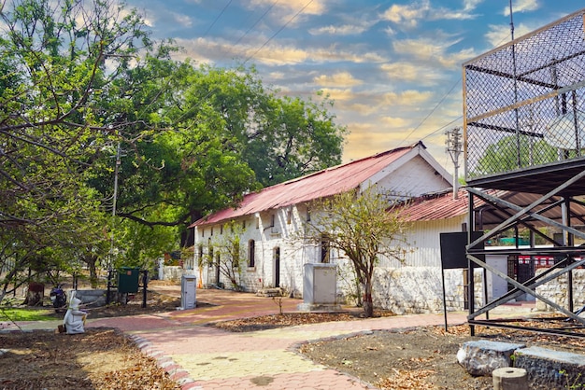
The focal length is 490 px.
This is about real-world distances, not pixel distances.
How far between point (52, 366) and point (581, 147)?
9289 mm

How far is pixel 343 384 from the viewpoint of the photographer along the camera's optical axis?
5848mm

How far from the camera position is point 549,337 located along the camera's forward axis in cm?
860

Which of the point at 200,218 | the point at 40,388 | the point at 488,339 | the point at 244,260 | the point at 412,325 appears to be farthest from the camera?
the point at 200,218

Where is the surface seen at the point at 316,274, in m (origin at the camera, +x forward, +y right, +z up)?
(15.27, 0.75, -2.51)

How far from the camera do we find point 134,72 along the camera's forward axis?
2362cm

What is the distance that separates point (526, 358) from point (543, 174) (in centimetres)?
341

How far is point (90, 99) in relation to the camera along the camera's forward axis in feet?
49.7

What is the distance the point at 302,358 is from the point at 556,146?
5.16m

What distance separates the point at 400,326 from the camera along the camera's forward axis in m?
10.7

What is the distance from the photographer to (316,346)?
28.1ft

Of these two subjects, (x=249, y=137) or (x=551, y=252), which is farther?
(x=249, y=137)

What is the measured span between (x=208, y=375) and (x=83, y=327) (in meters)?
6.96

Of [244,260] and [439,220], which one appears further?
[244,260]

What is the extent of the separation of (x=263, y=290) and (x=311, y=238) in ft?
34.8

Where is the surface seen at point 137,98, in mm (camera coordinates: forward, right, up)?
(21625, -6871, 4297)

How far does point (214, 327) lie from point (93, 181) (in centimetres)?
1125

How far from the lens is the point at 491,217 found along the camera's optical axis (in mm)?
15492

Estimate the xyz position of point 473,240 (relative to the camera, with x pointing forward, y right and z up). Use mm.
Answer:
(9172, 3407, -854)

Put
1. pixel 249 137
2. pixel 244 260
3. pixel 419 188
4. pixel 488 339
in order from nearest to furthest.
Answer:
pixel 488 339
pixel 419 188
pixel 244 260
pixel 249 137

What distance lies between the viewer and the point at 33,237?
6191mm

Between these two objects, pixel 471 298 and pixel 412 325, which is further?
pixel 412 325

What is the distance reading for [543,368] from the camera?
5266 millimetres
